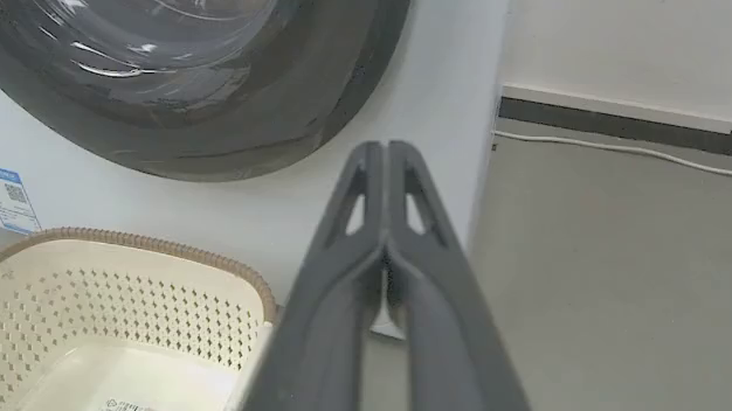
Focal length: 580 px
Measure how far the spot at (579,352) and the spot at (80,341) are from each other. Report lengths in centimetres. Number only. 57.5
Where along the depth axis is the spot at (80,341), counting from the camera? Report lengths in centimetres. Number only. 67.3
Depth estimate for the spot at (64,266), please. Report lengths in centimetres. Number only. 62.2
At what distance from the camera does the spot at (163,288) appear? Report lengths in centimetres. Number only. 62.2
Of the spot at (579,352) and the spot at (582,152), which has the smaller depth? spot at (579,352)
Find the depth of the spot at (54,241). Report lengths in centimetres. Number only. 60.2
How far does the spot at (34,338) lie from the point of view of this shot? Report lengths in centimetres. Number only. 63.5
